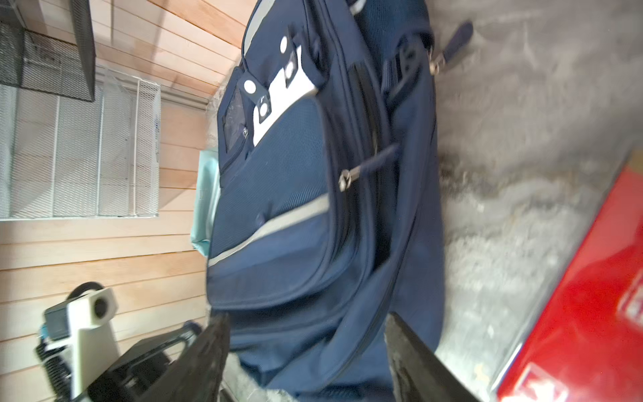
- Which sideways direction, as seen in the image, moves the gripper toward the metal zipper slider seen at x=460, y=38?
- Right.
- How should the gripper move laterally to back off from the navy-blue fabric backpack seen at x=327, y=254: to the right or to the left?
- Left.
- Say the robot moves its gripper 0.2 m forward in the direction it's pointing. Would the fingertips end up short of where they'd be level with the metal zipper slider seen at x=460, y=38? Reply YES or NO.
- NO.
- To reach the metal zipper slider seen at x=460, y=38 in this image, which way should the navy-blue fabric backpack seen at x=327, y=254 go vertically?
- Up.
- If the gripper were moved 0.022 m forward, would its fingertips stop short of the navy-blue fabric backpack seen at x=327, y=254? Reply YES or NO.
- YES.
